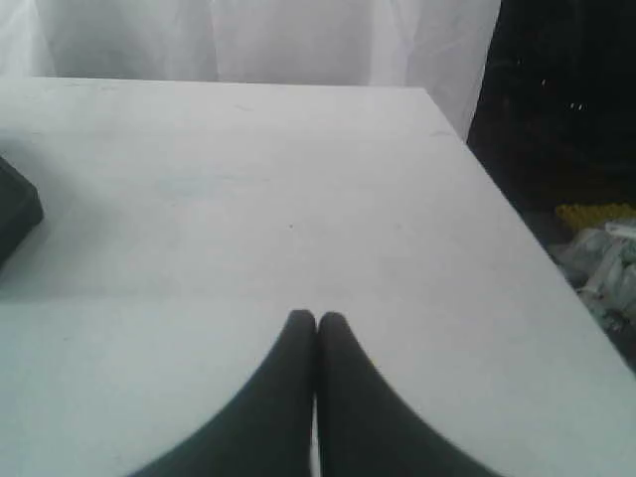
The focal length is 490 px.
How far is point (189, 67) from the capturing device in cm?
71.3

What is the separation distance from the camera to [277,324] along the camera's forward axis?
0.338 m

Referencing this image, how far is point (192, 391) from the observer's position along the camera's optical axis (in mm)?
292

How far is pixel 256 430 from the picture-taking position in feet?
0.226

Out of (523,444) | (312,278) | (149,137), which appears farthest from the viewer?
(149,137)

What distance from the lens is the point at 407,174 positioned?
51.4 centimetres

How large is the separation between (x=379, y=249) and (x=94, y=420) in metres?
0.240

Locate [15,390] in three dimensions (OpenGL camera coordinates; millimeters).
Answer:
(-172, -98, -282)

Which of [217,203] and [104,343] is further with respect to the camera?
[217,203]

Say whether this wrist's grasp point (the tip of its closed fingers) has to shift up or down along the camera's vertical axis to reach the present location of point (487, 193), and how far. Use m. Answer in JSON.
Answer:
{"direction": "up", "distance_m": 0.057}

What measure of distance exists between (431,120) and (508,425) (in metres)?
0.438

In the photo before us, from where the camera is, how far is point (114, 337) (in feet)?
1.040

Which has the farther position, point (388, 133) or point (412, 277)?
point (388, 133)

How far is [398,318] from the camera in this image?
353 mm

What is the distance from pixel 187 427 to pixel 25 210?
22.5 cm

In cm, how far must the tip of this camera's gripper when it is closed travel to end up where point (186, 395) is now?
19.9

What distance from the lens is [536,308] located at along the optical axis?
1.187 ft

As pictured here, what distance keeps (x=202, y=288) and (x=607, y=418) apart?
275 mm

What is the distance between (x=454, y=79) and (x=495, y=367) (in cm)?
53.8

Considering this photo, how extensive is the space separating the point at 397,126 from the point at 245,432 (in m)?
0.581

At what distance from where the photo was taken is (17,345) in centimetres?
30.8

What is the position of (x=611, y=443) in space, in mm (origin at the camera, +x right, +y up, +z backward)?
(169, -129, -282)

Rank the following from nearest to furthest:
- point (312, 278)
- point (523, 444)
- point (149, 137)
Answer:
point (523, 444)
point (312, 278)
point (149, 137)

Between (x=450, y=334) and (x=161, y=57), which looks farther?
(x=161, y=57)

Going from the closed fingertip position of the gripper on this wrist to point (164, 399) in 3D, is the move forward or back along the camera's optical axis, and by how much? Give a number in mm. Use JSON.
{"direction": "forward", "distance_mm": 164}

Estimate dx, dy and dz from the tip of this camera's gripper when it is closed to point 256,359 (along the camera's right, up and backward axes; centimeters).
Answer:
(-3.8, -5.8, -19.4)

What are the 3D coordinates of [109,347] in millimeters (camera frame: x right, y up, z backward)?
(-130, -81, -311)
